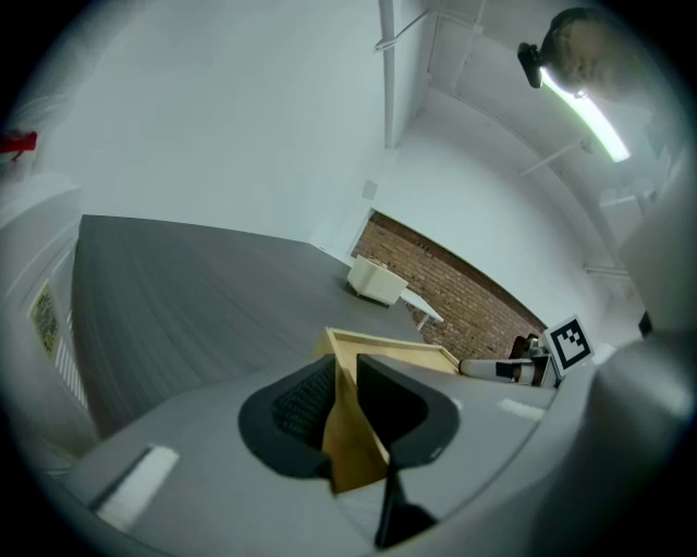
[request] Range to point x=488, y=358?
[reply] 6.2 feet
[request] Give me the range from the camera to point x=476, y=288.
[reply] 6.0 feet
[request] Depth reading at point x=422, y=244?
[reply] 6.3 feet
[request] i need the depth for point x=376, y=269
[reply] 1.8 feet
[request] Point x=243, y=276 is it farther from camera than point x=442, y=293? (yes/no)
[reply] no
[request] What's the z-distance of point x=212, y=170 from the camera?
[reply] 1.1 feet
